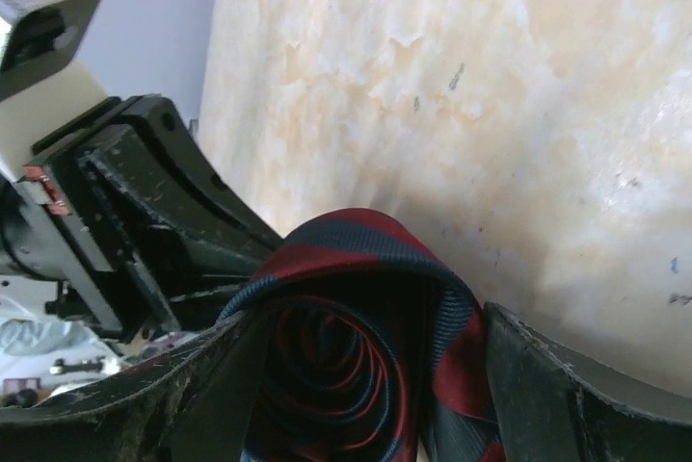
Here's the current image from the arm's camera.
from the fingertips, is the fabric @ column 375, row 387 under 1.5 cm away no
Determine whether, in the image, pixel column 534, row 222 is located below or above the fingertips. above
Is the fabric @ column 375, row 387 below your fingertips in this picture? yes
